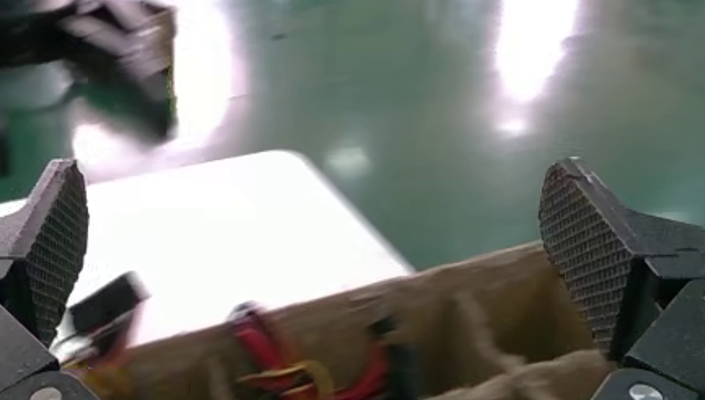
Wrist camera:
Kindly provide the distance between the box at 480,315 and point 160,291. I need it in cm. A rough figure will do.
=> 50
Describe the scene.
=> Two dark gripper fingers with textured pads frame the view at left and right. Below them is an open brown box with compartments, holding some blurry red, yellow and black items, next to a white surface. Behind is a shiny green floor with bright reflections, and a blurred dark object is at the upper left.
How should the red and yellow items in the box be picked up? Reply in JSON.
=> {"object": "red and yellow items", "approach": "from above", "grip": "gentle", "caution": "avoid hitting the box walls and snagging nearby items"}
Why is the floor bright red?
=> It isn't; the floor is green.
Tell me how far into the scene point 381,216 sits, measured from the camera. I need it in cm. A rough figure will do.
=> 234
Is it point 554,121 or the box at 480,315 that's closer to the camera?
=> box at 480,315
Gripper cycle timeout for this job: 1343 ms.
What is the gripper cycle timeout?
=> The gripper cycle timeout is 1343 ms.
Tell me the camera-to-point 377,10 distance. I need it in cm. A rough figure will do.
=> 404
